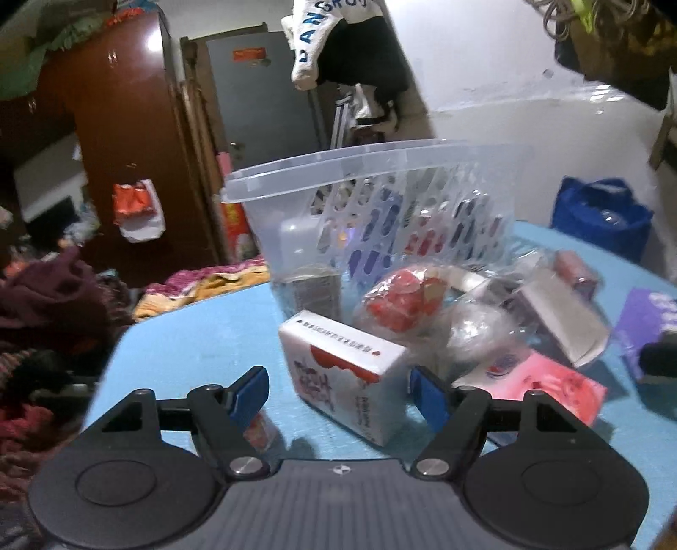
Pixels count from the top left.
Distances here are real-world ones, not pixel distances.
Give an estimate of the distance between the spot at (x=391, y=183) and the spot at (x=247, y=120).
~2.477 m
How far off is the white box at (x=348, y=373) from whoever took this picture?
~0.130 m
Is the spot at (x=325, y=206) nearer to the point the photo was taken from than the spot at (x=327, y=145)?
yes
